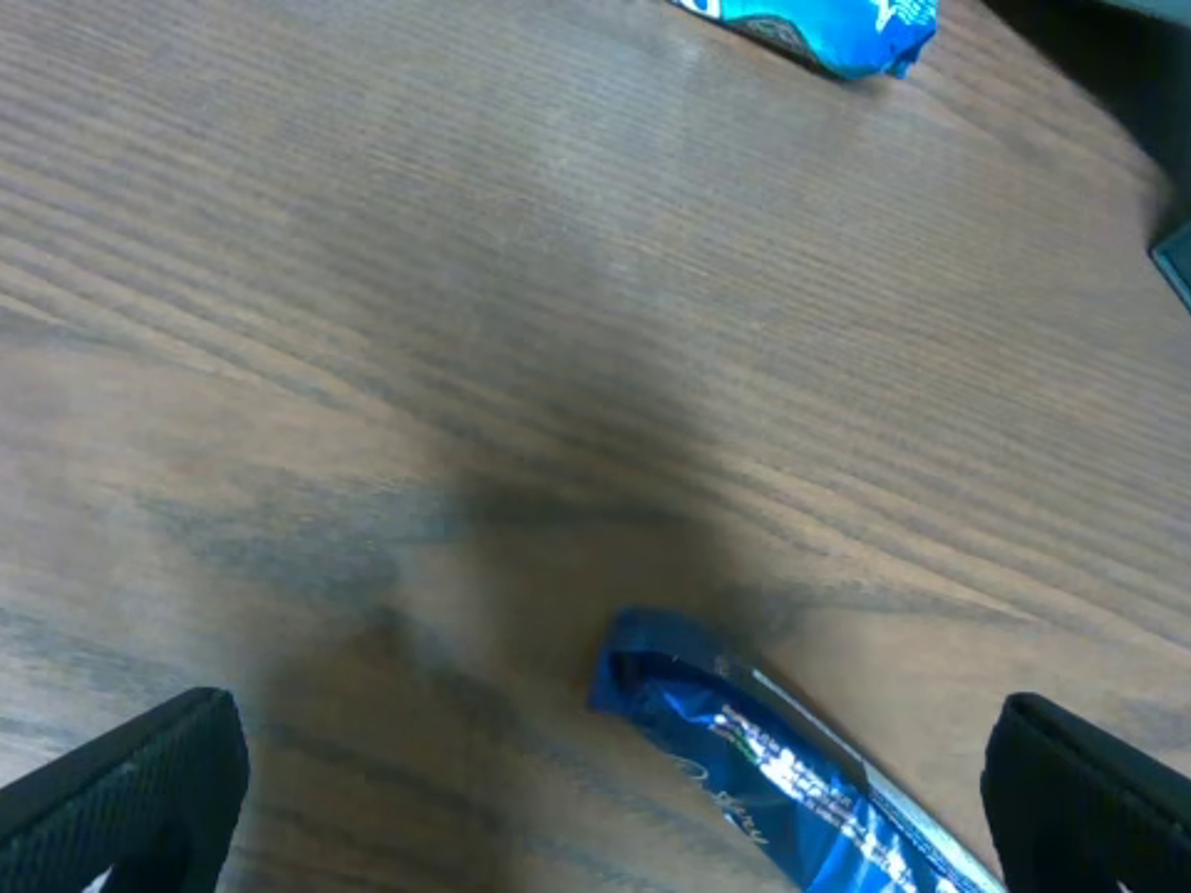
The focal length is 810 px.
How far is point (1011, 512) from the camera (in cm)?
24.2
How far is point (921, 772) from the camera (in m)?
0.206
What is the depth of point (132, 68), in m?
0.226
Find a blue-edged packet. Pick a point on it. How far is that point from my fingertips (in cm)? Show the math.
Where the fingertips would meet: pixel (599, 733), depth ≈ 9.5 cm
Blue-edged packet: pixel (805, 795), depth ≈ 18.1 cm
Ahead = object depth - fingertip depth = 18.1 - 9.5 = 8.6 cm
Right of the fingertips ≈ 4.5 cm
Down from the fingertips ≈ 4.5 cm
Distance = sqrt(ahead^2 + right^2 + down^2) = sqrt(8.6^2 + 4.5^2 + 4.5^2) = 10.7 cm
